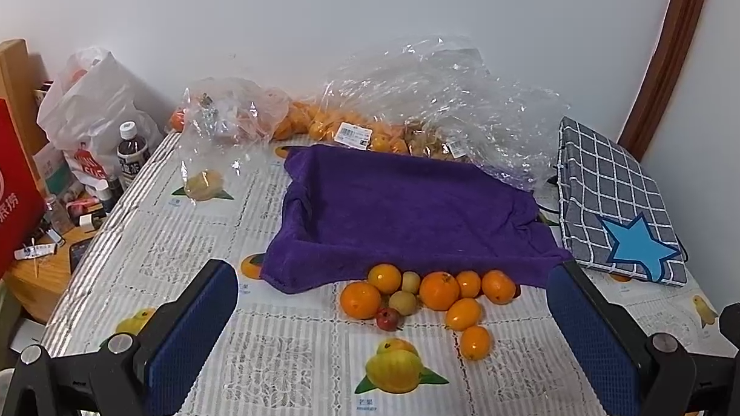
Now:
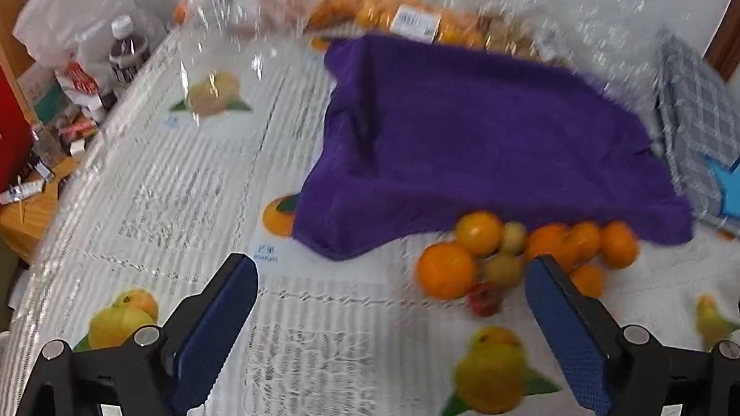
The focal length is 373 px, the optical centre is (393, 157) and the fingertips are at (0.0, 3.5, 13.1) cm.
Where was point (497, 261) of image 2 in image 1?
[398, 296]
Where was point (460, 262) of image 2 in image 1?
[368, 294]
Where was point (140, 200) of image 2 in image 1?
[154, 252]
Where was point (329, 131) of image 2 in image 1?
[285, 213]
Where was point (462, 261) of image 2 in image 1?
[370, 293]
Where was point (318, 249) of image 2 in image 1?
[276, 286]
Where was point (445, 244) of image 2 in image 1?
[358, 283]
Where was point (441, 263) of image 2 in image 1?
[354, 294]
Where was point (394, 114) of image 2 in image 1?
[332, 203]
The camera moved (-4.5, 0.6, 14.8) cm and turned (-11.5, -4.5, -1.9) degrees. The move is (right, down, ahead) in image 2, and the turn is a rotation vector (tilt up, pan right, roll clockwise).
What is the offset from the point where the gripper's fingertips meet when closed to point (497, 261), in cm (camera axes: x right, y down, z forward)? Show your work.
In image 1: (398, 296)
Lens distortion: too large to triangulate
Estimated depth ≈ 24.7 cm
Right of the camera ≈ 7.3 cm
Down from the camera ≈ 7.3 cm
From the fingertips = (right, down, depth) - fingertips = (7.3, 7.3, 24.7) - (0.0, 3.5, 13.1) = (7.3, 3.8, 11.6) cm
Between the fingers? no
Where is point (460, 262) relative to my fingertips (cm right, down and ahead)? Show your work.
In image 1: (368, 294)
Lens distortion: too large to triangulate
Estimated depth ≈ 23.0 cm
Right of the camera ≈ 4.3 cm
Down from the camera ≈ 6.8 cm
From the fingertips = (right, down, depth) - fingertips = (4.3, 6.8, 23.0) - (0.0, 3.5, 13.1) = (4.3, 3.3, 9.9) cm
Between the fingers? no
